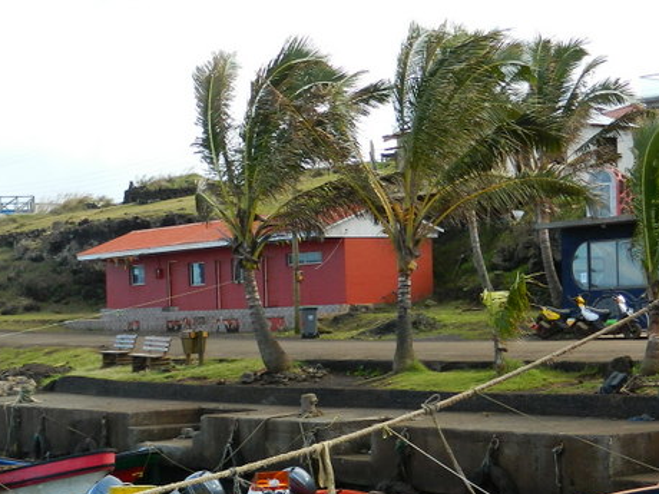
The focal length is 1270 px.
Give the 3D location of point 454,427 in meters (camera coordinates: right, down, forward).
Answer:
(1.89, 2.72, 19.13)

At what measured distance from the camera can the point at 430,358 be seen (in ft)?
87.5

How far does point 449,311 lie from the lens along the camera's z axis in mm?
37442

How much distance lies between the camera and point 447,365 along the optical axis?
82.1 feet

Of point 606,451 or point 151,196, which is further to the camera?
point 151,196

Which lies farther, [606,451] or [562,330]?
[562,330]

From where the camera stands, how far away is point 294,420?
71.2 feet

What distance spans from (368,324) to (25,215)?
43086 millimetres

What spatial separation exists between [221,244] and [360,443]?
21.6m

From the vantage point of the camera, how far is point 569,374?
22145mm

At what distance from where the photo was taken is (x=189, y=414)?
2647 centimetres

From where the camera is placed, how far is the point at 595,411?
63.8 feet

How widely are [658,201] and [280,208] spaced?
8499 millimetres

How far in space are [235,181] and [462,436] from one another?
936cm

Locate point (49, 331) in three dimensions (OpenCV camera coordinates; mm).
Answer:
(-10448, 3137, 47079)

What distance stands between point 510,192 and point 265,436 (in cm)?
650

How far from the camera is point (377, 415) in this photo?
841 inches

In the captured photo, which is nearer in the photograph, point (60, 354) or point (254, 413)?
point (254, 413)

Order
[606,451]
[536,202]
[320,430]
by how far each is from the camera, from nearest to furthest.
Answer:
[606,451], [320,430], [536,202]

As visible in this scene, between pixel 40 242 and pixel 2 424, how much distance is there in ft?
107

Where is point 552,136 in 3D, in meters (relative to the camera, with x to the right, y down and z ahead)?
(4.25, -2.09, 24.90)

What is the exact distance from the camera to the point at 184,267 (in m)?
45.2

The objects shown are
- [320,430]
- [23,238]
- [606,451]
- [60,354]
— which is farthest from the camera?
[23,238]
